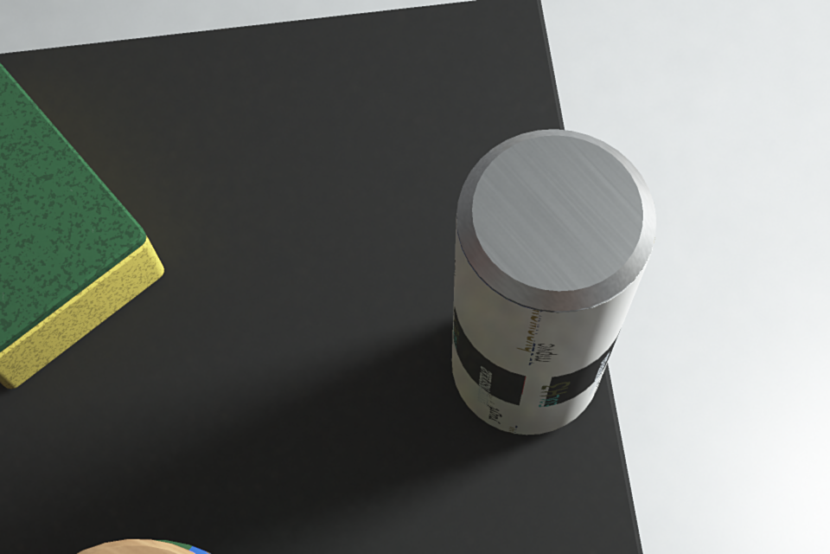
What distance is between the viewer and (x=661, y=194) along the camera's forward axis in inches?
52.50

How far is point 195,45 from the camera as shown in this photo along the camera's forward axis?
511mm

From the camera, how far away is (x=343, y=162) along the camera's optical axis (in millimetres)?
490

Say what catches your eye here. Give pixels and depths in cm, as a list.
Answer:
- can [545, 275]: 32.7 cm

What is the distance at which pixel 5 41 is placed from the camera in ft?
4.65

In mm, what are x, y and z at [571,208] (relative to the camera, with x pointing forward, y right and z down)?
(334, 41, -18)

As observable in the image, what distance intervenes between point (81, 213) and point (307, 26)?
0.421 feet

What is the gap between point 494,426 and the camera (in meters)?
0.45

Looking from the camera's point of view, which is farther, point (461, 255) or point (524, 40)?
point (524, 40)

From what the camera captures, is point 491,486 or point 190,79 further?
point 190,79

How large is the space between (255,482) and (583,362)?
0.13 meters

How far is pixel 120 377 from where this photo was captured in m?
0.46

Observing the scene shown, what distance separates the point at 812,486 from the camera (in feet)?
3.99

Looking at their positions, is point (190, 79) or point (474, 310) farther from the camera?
point (190, 79)

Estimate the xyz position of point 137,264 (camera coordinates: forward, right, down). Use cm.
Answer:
(45.1, -9.9, -0.4)

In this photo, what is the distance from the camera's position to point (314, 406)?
1.490 feet

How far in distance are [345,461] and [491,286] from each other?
0.14m
